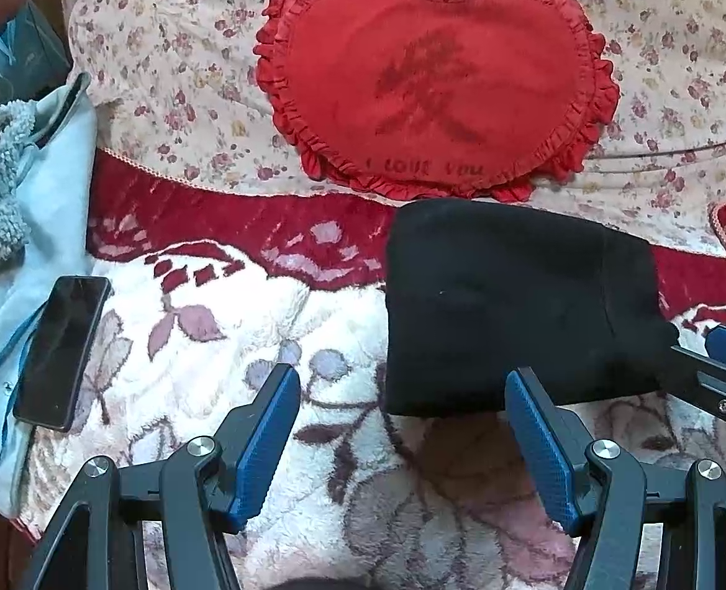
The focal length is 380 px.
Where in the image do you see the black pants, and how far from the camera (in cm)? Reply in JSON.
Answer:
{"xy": [518, 304], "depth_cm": 22.5}

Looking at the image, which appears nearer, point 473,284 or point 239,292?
point 473,284

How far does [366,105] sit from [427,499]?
367 mm

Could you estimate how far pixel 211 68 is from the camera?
47.3cm

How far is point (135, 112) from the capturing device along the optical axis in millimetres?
487

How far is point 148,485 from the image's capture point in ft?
0.232

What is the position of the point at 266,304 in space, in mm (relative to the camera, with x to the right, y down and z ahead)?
(-75, 7, 290)

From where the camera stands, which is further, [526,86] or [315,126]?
[315,126]

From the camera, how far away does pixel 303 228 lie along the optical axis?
0.348 metres

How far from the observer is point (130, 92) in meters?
0.508

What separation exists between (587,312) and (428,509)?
0.530 feet

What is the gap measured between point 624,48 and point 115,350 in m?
0.747

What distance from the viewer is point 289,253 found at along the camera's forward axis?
12.63 inches

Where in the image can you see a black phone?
[62,351]

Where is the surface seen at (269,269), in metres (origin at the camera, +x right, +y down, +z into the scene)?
(-0.080, -0.022, 0.321)

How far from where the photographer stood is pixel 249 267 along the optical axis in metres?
0.326

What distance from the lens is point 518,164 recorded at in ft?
1.315

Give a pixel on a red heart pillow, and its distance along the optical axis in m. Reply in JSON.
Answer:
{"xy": [438, 93], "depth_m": 0.354}

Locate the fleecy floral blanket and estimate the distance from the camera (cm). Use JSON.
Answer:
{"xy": [295, 348], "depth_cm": 26.8}

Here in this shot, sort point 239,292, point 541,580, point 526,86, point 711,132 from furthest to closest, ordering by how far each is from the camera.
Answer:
1. point 711,132
2. point 526,86
3. point 239,292
4. point 541,580

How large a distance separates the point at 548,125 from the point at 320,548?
17.68 inches
